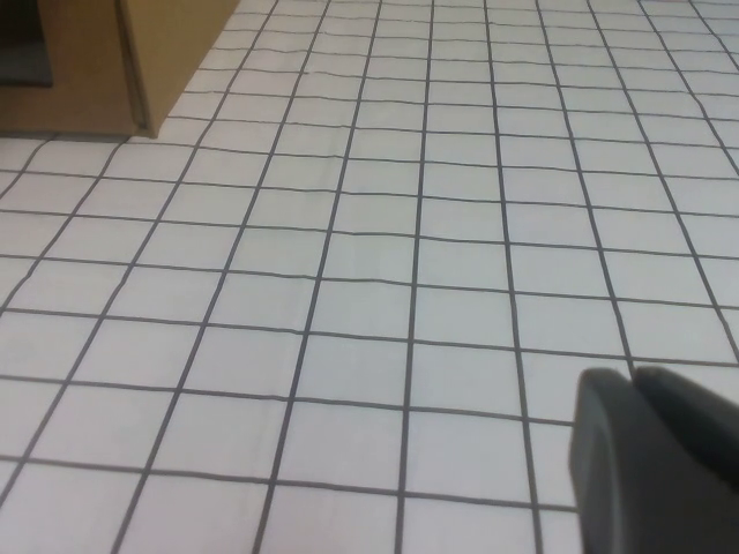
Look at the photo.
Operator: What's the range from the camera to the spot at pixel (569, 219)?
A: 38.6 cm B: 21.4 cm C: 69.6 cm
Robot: A
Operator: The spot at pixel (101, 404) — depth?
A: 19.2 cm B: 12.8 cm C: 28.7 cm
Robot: C
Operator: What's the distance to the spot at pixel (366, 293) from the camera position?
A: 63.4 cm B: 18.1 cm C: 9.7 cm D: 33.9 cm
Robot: D
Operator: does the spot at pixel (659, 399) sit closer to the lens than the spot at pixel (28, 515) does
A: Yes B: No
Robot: A
